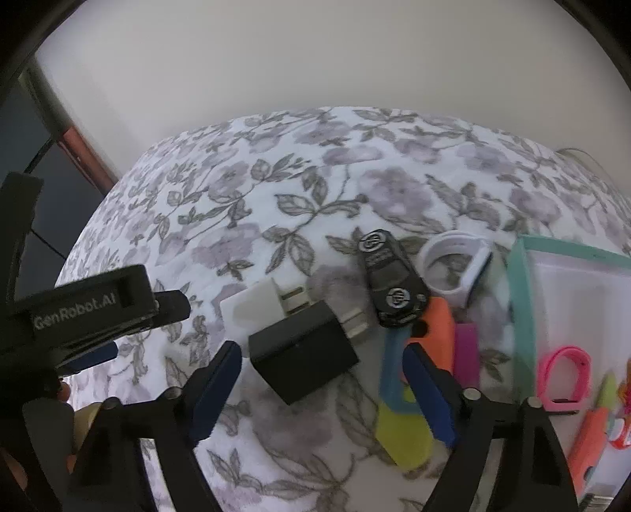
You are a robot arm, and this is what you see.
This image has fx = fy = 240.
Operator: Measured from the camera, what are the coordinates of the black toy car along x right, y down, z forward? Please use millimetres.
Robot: [40, 3, 128]
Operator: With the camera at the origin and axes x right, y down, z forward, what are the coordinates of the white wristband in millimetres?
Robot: [99, -7, 158]
